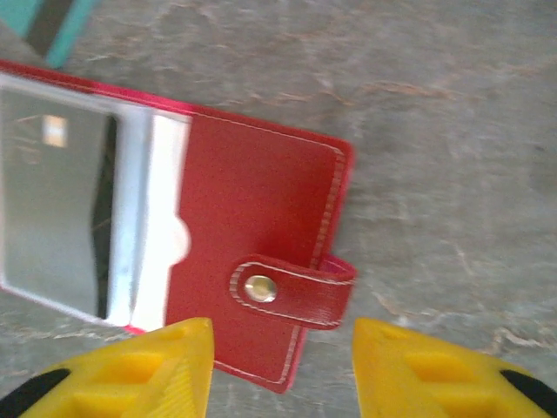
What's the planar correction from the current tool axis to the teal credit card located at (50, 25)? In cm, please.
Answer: Left: 8.9 cm, then up: 7.8 cm
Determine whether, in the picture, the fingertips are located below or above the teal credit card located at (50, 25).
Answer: Below
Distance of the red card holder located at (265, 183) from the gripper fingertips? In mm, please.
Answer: Roughly 51 mm
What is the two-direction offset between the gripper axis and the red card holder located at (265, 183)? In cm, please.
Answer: Left: 0.6 cm, then up: 2.8 cm
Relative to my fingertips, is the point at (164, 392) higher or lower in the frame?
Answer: Lower
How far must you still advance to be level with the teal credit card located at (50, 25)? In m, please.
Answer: Roughly 0.078 m
